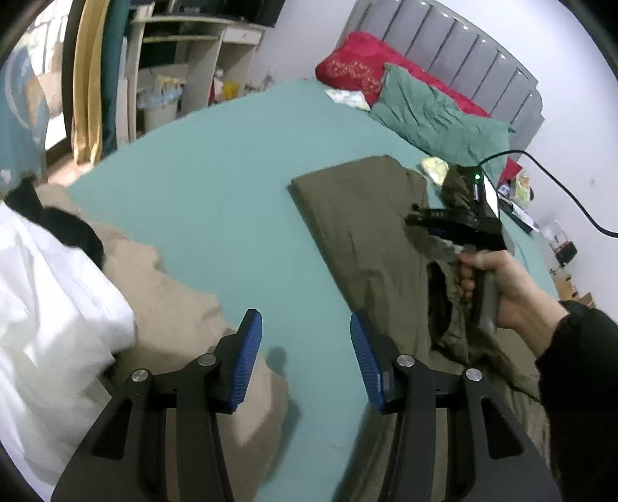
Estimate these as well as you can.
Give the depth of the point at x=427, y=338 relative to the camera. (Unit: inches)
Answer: 7.2
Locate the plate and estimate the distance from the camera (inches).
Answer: not visible
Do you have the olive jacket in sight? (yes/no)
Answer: yes
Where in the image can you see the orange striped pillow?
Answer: not found
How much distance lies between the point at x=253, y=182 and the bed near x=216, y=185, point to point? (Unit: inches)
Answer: 1.9
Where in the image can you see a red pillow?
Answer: x=355, y=66
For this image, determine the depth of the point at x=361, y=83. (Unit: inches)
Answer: 32.6
